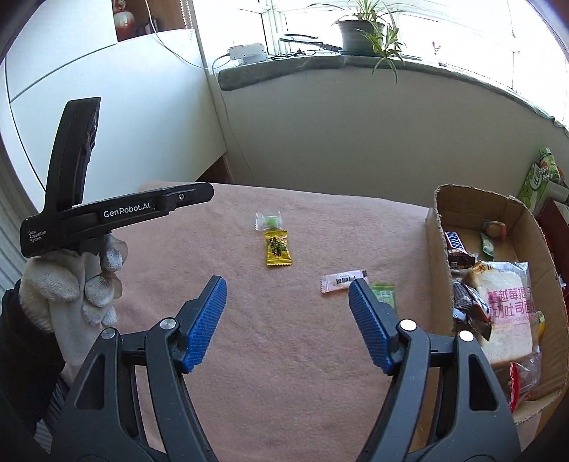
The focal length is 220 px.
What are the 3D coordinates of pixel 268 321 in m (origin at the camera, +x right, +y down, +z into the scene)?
(-0.017, 0.096, 0.202)

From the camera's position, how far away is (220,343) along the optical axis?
0.621ft

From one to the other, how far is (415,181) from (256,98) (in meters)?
0.592

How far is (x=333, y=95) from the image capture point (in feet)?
1.784

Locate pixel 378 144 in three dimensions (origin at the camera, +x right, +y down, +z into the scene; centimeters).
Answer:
(28.7, -24.6, 60.3)

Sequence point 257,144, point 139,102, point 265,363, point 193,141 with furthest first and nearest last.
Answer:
1. point 257,144
2. point 193,141
3. point 139,102
4. point 265,363

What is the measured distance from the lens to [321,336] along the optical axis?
18.3cm

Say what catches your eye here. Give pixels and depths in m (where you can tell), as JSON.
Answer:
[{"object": "green packet", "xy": [383, 293], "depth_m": 0.198}, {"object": "clear-wrapped green candy", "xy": [269, 220]}, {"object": "potted plant", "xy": [361, 30]}, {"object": "bread bag", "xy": [506, 305]}, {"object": "pink-white sachet", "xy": [342, 280], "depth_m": 0.217}, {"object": "yellow packet", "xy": [278, 247], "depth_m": 0.258}]

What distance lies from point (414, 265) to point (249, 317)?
7.42 inches

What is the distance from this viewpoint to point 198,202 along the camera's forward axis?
0.194 m

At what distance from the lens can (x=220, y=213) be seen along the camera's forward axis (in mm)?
332

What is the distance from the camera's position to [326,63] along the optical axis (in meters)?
0.480

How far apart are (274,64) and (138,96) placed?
15.74 inches

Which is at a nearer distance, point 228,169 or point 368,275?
point 368,275

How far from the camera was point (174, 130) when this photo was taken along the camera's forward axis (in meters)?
0.558

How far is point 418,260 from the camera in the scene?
21.8 centimetres

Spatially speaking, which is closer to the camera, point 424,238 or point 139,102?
point 424,238
